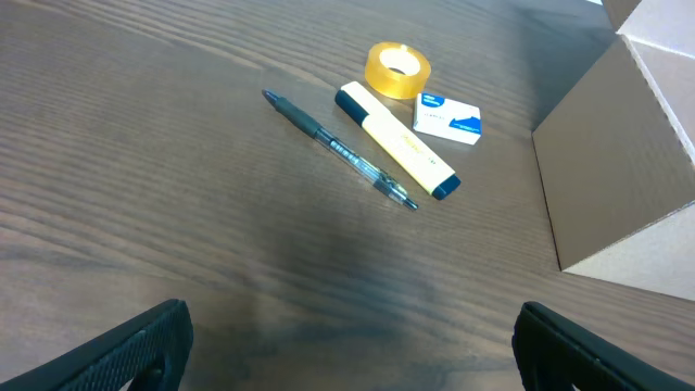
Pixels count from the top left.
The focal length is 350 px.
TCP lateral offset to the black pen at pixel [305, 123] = left 3.2 cm
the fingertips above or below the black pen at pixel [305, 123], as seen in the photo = below
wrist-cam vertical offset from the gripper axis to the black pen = up 0.7 cm
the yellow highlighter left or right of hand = right
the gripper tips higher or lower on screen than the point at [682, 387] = higher
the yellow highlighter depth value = 25.5 cm
